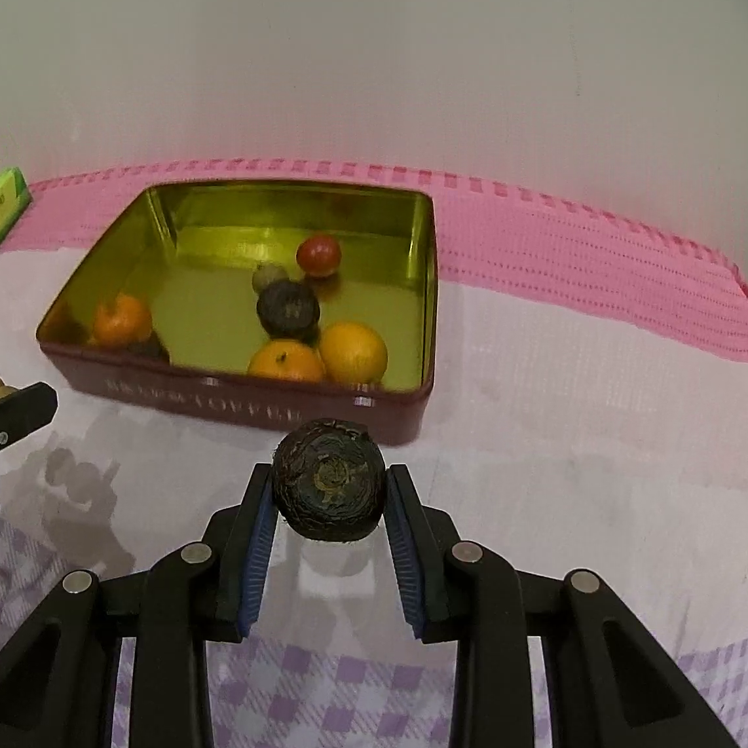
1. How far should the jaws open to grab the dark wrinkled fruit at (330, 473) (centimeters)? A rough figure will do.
Approximately 3 cm.
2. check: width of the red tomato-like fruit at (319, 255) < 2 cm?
No.
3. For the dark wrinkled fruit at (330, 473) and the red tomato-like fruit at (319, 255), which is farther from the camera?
The red tomato-like fruit.
